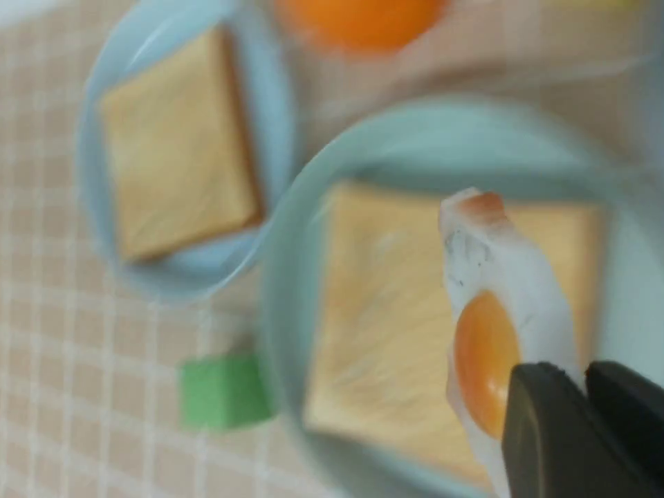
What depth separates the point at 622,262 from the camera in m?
0.22

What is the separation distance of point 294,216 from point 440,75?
0.303 ft

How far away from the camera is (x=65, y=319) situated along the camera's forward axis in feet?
1.50

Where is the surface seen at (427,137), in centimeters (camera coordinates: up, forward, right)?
(4.8, 27.0, 4.1)

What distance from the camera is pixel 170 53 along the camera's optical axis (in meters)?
0.35

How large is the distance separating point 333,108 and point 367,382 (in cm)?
13.4

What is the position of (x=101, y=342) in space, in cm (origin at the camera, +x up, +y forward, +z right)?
(-6.4, 42.8, -15.8)

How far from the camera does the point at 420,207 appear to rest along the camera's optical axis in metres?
0.26

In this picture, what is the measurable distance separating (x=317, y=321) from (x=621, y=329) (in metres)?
0.12

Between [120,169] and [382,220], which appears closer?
[382,220]

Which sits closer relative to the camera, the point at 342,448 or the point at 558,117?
the point at 558,117

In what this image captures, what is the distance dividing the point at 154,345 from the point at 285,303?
4.88 inches

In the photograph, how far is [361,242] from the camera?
273 mm

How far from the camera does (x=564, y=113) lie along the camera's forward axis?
242mm

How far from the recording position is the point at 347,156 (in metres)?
0.29

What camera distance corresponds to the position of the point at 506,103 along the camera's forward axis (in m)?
0.26

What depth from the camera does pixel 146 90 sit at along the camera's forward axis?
14.43 inches

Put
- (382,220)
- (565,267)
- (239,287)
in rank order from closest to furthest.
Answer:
(565,267) → (382,220) → (239,287)

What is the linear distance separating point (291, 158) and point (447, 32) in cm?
9.2

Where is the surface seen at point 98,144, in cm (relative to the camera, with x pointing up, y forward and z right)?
(6.8, 41.2, -15.3)

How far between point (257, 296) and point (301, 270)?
40 mm

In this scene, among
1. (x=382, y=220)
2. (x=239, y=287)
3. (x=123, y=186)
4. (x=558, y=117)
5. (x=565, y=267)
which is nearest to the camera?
(x=565, y=267)

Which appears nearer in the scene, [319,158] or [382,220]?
[382,220]
